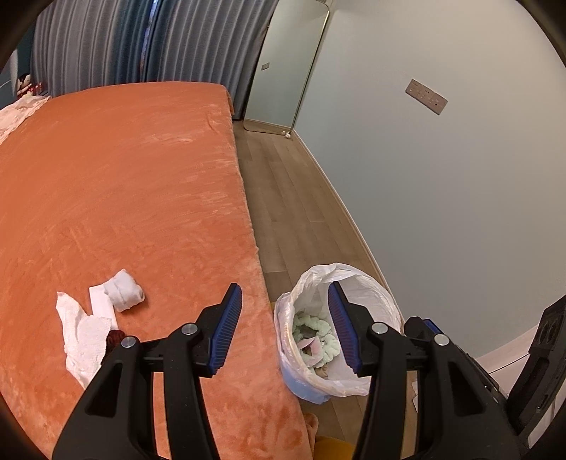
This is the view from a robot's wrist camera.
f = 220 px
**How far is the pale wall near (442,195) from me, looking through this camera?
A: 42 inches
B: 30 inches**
B

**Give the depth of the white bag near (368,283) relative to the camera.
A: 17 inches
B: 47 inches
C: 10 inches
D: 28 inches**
A

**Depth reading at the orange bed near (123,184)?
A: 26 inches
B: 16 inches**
B

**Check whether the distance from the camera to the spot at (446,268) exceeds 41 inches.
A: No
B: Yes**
A

